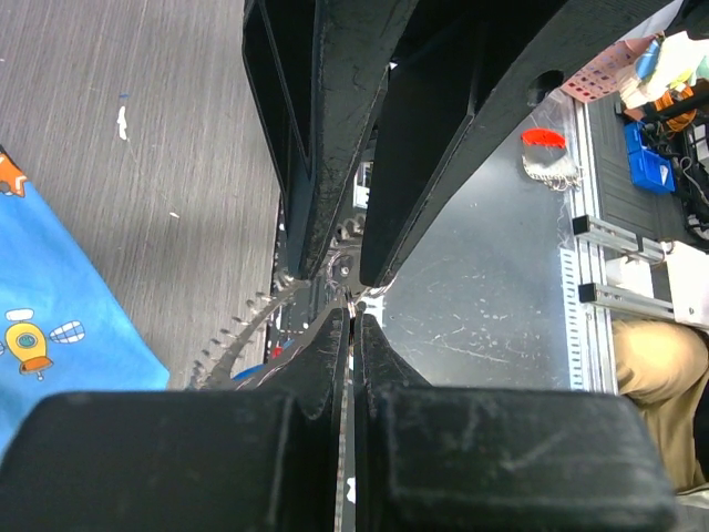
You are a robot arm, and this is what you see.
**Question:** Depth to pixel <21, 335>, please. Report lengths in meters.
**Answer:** 0.302

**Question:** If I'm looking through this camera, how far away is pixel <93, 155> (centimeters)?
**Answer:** 36.3

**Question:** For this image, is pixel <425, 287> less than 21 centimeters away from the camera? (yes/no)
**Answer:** no

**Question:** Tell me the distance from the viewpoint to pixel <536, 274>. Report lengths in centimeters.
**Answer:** 63.9

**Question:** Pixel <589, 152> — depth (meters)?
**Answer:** 0.786

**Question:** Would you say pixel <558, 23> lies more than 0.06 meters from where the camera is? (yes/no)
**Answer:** yes

